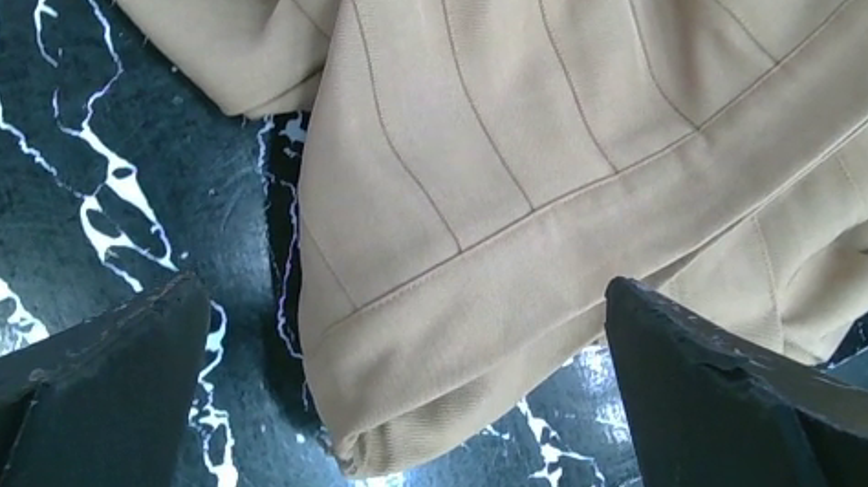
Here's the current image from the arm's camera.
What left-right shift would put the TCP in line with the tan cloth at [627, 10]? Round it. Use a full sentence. The side offset from the fingertips to the tan cloth at [627, 10] works out to 0.08 m right.
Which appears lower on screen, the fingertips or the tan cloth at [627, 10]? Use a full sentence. In the picture, the fingertips appear lower than the tan cloth at [627, 10].
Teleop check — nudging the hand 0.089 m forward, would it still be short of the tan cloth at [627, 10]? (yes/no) yes
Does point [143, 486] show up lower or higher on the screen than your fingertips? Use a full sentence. Point [143, 486] is lower in the photo.
